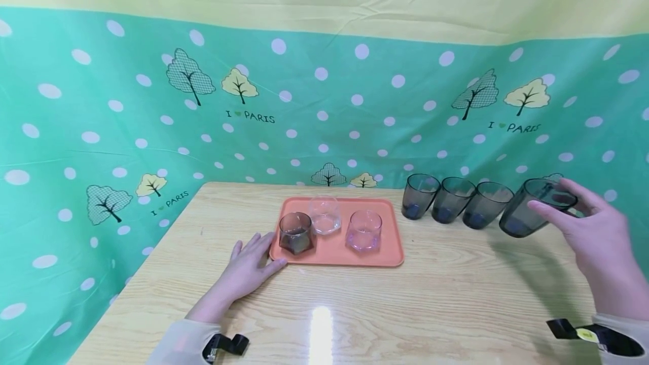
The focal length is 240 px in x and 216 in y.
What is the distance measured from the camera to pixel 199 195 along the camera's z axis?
0.712 metres

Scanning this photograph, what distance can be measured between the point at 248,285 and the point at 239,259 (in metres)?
0.058

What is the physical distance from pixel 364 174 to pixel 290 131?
25.4cm

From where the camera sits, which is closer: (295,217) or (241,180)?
(295,217)

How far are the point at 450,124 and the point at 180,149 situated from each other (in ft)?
2.324

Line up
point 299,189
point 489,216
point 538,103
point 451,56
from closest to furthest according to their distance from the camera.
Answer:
point 451,56 < point 538,103 < point 489,216 < point 299,189

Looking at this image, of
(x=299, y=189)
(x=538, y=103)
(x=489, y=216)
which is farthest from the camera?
(x=299, y=189)

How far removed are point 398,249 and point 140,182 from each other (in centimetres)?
66.3

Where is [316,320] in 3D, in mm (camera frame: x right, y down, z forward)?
(-21, 280, 433)

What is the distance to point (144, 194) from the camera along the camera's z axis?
0.617 meters

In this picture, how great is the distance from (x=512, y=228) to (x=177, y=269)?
704 mm

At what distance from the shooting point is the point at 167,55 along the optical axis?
1.554 ft

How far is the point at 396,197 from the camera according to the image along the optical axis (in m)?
0.689

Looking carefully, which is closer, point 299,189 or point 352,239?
point 352,239

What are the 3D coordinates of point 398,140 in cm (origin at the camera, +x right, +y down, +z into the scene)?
(17.6, -11.8, 59.4)

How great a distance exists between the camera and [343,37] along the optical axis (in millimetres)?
436

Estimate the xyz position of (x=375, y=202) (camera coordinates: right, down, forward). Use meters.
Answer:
(0.131, 0.061, 0.656)

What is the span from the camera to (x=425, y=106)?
517mm

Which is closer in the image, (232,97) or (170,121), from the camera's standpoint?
(232,97)

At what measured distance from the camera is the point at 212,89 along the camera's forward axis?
1.684 ft

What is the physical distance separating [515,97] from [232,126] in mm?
652

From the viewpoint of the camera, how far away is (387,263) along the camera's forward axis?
52.2 cm

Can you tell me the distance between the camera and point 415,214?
61.4cm
